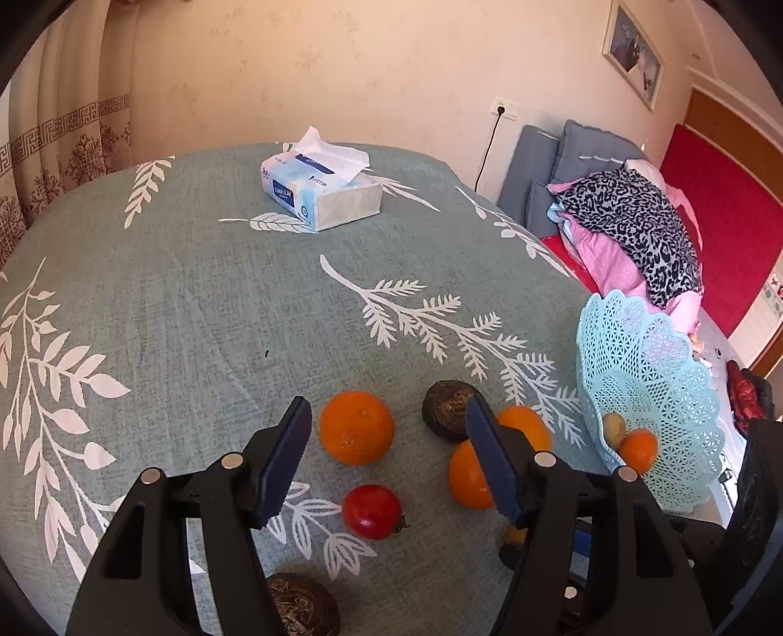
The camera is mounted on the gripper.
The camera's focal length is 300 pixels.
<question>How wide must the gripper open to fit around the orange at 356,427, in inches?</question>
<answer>Close to 1.5 inches.</answer>
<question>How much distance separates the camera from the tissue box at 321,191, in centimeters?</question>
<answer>26.1 centimeters or so.</answer>
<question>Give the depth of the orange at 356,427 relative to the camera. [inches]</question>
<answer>That's 5.5 inches.</answer>
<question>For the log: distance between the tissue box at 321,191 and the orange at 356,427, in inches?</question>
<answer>Straight line: 8.6 inches.</answer>
